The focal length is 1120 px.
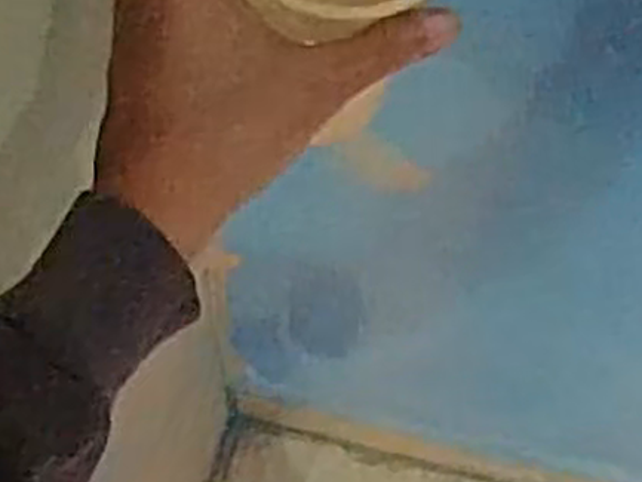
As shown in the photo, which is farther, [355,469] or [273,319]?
[355,469]

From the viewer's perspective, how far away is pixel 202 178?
384 millimetres

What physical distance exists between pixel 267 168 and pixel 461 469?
1.09 meters

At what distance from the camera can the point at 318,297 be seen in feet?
3.72

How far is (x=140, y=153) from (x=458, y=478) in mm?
1108

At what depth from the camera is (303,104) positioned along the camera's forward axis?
1.284 feet

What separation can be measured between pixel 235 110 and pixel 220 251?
2.169 ft

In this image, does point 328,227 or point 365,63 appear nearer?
point 365,63

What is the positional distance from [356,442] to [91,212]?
41.84 inches

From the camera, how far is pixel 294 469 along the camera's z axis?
55.34 inches

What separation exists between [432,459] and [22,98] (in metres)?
1.01

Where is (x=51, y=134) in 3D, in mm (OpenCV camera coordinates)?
(-129, -51, 538)

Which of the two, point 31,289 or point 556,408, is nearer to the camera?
point 31,289

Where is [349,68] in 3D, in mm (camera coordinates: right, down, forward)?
(10, -61, 394)

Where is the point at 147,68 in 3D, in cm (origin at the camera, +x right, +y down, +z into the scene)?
(-6.1, -6.1, 39.3)

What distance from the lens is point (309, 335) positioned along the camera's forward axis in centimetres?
116.1

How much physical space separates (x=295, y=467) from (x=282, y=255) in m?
0.41

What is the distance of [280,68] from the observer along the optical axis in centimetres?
38.8

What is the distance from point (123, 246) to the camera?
395 millimetres

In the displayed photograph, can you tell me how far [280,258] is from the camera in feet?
3.58

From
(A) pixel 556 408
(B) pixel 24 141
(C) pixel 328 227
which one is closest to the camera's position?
(B) pixel 24 141

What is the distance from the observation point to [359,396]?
1298mm

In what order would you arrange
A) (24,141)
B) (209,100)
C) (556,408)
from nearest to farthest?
(209,100)
(24,141)
(556,408)
